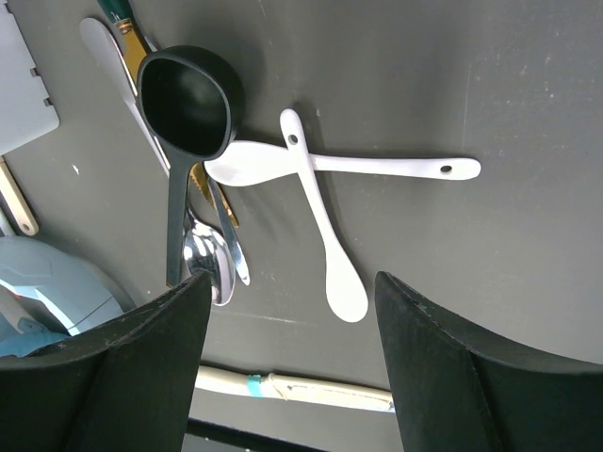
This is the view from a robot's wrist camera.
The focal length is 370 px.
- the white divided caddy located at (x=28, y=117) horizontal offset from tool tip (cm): left by 14
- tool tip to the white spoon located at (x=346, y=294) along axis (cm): 3
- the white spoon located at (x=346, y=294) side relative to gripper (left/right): right
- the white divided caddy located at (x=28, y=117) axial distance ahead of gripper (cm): 9
